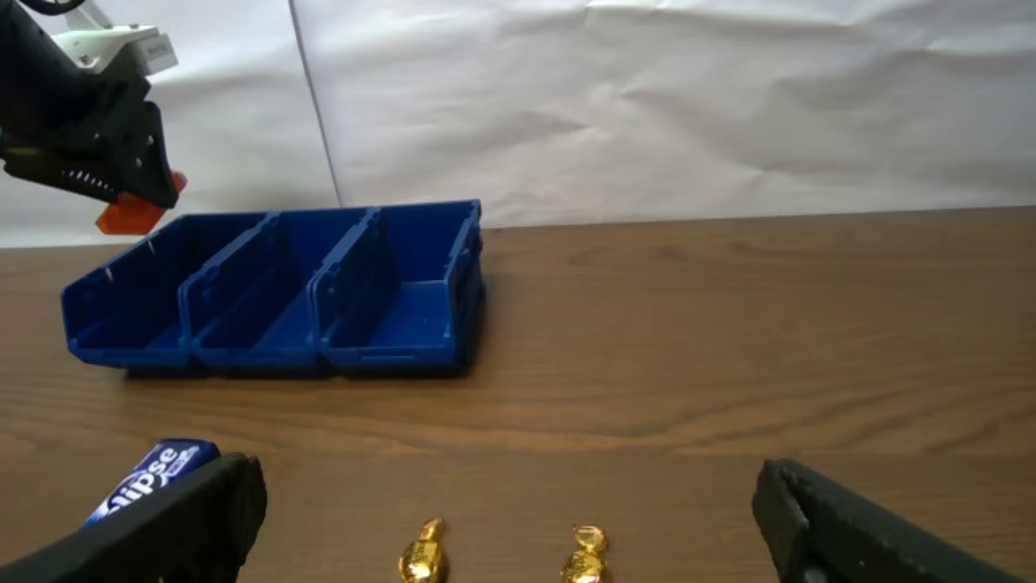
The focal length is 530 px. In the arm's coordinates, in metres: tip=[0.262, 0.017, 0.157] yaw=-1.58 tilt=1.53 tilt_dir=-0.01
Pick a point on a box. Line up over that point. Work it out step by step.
Box: at (128, 214)
Going straight down, the gripper lands: below the image
Gap right in the image ≈ -0.293 m
Gap up in the image ≈ 0.286 m
Image right, in the arm's axes = (cos(yaw), sin(yaw)) = (cos(-1.58), sin(-1.58)) = (-0.009, -1.000)
Image up, in the arm's axes = (-sin(yaw), cos(yaw)) = (1.000, -0.009)
Move = gap right * image right + gap up * image up = -0.293 * (-0.009, -1.000) + 0.286 * (1.000, -0.009) = (0.289, 0.290) m
Target = tip + move = (0.262, 0.017) + (0.289, 0.290) = (0.551, 0.307) m
Distance to move = sqrt(0.289^2 + 0.290^2) = 0.409 m
Lined up to begin with (within 0.02 m)? 0.409 >= 0.02, so no
